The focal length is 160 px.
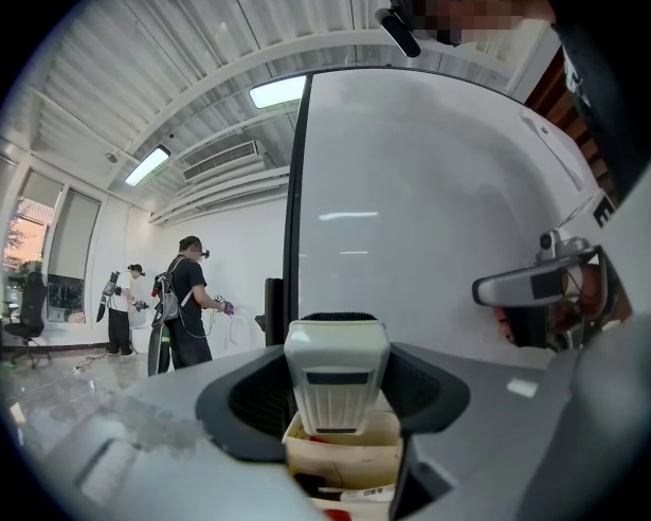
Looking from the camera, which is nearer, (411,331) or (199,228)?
(411,331)

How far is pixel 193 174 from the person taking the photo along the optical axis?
5.380 ft

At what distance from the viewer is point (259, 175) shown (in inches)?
69.07

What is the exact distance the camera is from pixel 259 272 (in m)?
1.837

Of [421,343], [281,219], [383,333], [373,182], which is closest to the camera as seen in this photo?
[383,333]

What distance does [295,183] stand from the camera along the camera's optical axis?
0.687 feet

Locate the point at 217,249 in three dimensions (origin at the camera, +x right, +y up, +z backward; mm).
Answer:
(-1501, 154, -1984)

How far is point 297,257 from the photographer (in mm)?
191

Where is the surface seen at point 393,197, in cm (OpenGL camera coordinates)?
(9.0, 8.5, -19.5)

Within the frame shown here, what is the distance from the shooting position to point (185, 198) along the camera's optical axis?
1.910 meters

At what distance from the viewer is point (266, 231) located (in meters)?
1.954

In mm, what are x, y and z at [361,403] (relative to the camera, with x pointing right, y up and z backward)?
(20, -84, -73)

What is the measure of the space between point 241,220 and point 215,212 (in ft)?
1.903

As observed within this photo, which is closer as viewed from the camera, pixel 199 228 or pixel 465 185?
pixel 465 185

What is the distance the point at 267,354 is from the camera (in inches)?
2.72

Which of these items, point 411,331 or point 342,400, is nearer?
point 342,400

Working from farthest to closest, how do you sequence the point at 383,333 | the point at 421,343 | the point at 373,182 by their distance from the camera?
the point at 373,182
the point at 421,343
the point at 383,333

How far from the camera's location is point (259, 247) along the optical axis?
1.910m

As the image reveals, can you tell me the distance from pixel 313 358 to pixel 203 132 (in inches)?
92.19

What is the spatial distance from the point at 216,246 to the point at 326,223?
2372 mm

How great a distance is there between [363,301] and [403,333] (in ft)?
0.205

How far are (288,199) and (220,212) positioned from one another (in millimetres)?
2540

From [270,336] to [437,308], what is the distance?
203mm
